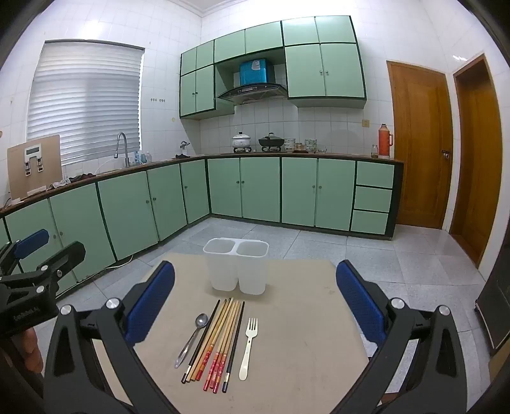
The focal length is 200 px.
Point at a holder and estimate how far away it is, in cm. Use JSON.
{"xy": [237, 269], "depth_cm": 44.8}
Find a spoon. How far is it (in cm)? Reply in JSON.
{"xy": [192, 338], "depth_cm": 32.0}
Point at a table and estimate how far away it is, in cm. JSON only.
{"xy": [302, 333], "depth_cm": 33.3}
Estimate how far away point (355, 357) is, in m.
0.25
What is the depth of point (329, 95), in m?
1.54
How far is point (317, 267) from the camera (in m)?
0.56
